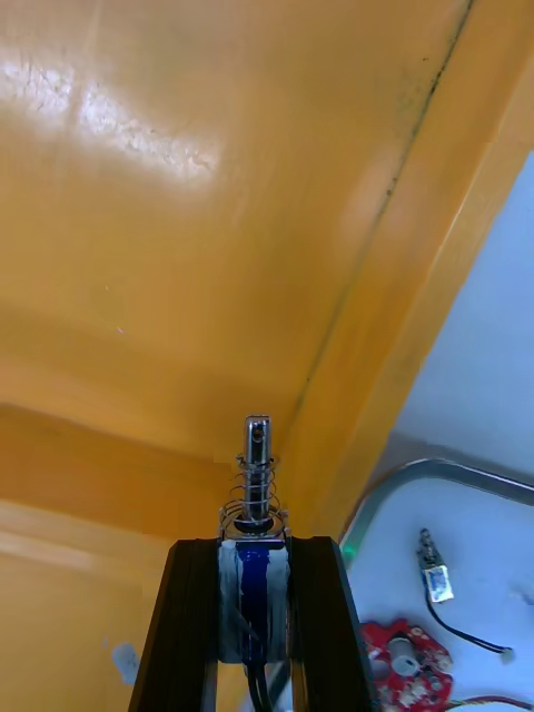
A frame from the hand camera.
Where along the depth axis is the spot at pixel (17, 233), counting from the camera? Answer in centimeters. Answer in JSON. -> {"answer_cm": 21.3}
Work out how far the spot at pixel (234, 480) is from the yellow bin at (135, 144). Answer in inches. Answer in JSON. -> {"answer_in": 7.2}
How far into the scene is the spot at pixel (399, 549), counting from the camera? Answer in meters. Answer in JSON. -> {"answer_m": 0.282}
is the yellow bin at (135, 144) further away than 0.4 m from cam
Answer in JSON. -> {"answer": false}
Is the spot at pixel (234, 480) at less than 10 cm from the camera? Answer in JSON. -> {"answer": false}
